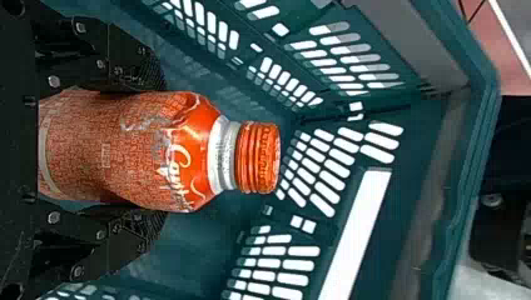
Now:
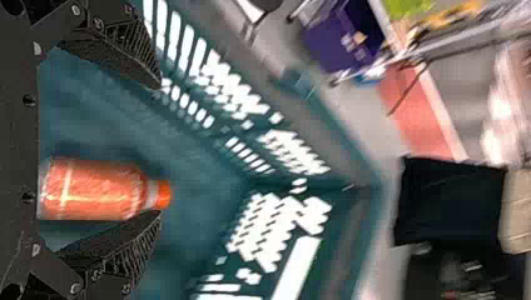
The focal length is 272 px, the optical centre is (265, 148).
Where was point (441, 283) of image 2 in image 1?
[523, 234]
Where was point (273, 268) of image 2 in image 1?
[332, 211]
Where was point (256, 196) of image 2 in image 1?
[303, 135]
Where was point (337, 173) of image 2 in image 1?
[412, 76]
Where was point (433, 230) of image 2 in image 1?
[512, 177]
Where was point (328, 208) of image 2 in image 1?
[398, 130]
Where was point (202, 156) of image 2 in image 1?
[235, 94]
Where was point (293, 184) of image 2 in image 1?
[350, 109]
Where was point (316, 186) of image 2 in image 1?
[378, 109]
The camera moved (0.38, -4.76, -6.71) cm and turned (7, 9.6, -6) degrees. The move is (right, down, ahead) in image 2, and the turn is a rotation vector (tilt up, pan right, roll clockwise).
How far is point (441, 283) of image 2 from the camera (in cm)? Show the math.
Match in image 1: (523, 234)
Lens distortion: small
With the camera's turn undone = (523, 234) rotated by (-7, -9.6, 6) degrees = (447, 281)
Parallax in x = 447 − 441 = 6 px, too small to triangulate
Depth ≈ 214.6 cm
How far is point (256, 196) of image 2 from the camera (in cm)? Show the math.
Match in image 1: (303, 135)
Lens distortion: small
With the camera's turn undone = (303, 135) rotated by (-7, -9.6, 6) degrees = (257, 170)
Parallax in y = 170 − 196 = -26 px
Pixels from centre = 170 − 148 = 22 px
Depth = (focal length × move down − pixels from centre × move ahead) / parallax = (272 × (-4.76) − 22 × (-6.71)) / (-26) = (-1294.72 − (-147.62)) / (-26) = -1147.1 / (-26) = 44.1 cm
